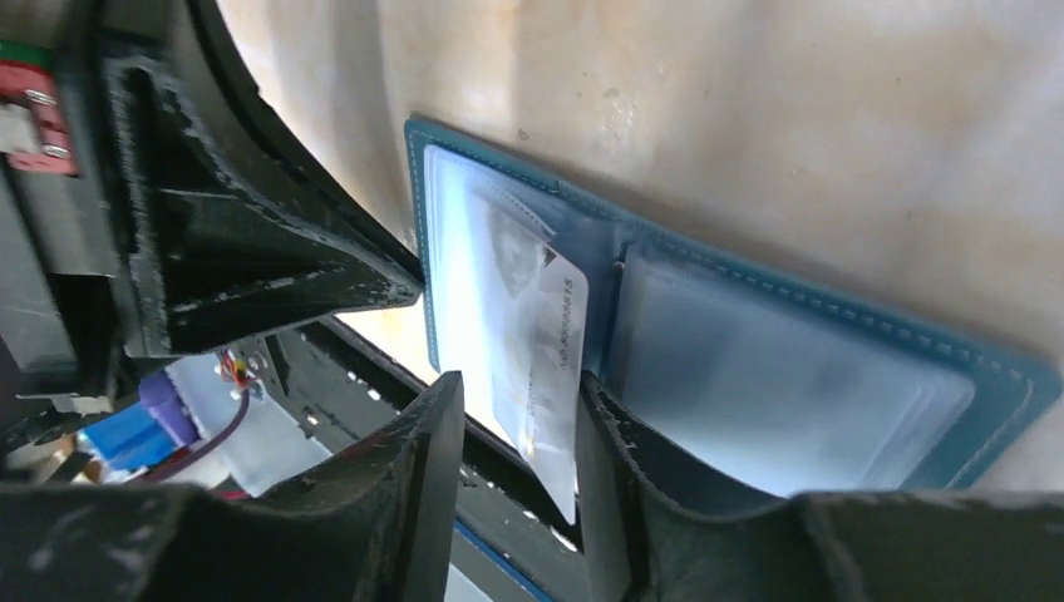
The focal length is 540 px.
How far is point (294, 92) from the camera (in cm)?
19.4
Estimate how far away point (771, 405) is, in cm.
11.9
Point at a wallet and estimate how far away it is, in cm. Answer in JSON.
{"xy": [822, 394], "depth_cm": 11.0}
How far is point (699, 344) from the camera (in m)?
0.124
